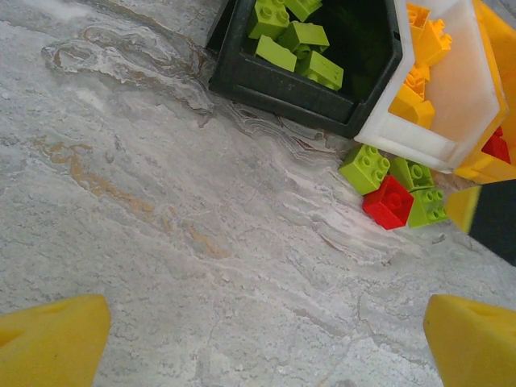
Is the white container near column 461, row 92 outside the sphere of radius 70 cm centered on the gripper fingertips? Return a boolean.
False
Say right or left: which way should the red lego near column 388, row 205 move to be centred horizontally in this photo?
left
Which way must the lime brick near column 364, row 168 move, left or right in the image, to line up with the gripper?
left
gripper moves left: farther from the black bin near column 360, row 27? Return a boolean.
True
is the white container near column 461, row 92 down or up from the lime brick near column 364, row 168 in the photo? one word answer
up
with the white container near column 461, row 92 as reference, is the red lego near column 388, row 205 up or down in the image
down
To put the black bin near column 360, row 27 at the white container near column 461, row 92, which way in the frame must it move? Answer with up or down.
down
